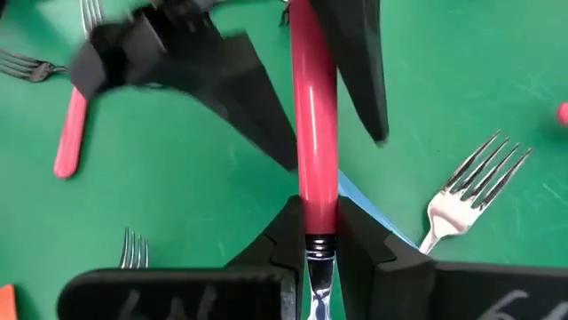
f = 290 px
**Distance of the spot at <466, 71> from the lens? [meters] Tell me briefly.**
From where the picture was taken, the spot at <466, 71> is about 0.215 meters away.

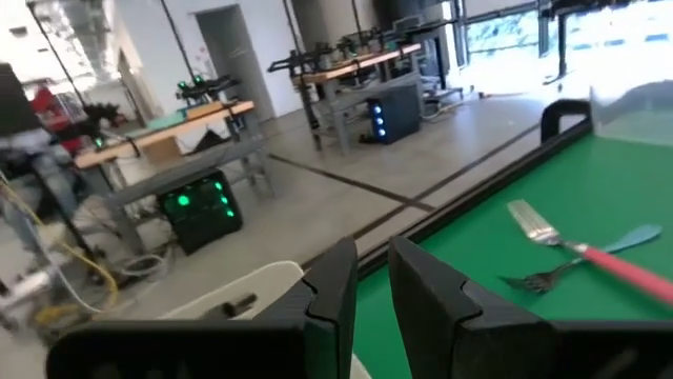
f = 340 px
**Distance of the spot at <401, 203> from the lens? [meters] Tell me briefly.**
From where the picture was taken, the spot at <401, 203> is about 2.269 meters away.

